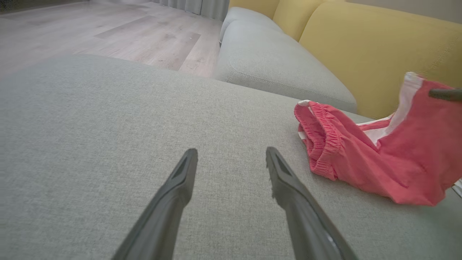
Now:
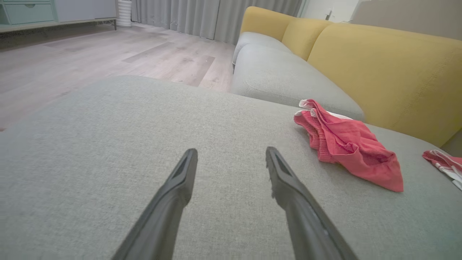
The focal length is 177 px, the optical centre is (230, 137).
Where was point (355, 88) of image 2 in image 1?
[348, 74]
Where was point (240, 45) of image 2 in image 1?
[228, 21]
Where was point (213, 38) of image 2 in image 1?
[200, 13]
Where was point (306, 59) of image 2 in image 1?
[297, 39]
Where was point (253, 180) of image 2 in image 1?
[223, 205]
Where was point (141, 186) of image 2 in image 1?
[57, 226]
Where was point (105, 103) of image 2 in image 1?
[35, 94]
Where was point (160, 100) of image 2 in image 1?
[111, 89]
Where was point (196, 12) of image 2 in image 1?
out of view
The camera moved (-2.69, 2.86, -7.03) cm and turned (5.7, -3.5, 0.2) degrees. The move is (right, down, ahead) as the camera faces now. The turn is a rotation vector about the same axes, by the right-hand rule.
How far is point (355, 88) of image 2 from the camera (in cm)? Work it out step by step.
Same point in image 1: (348, 74)
Lens distortion: small
With the camera's turn undone = (348, 74) rotated by (-5.7, 3.5, -0.2) degrees = (360, 91)
Parallax in x = 360 - 355 = 5 px, too small to triangulate
Depth ≈ 89.3 cm
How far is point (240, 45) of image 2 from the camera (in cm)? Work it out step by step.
Same point in image 1: (228, 21)
Lens distortion: small
With the camera's turn undone = (228, 21) rotated by (-5.7, 3.5, -0.2) degrees = (238, 45)
Parallax in x = 238 - 240 = -2 px, too small to triangulate
Depth ≈ 169.6 cm
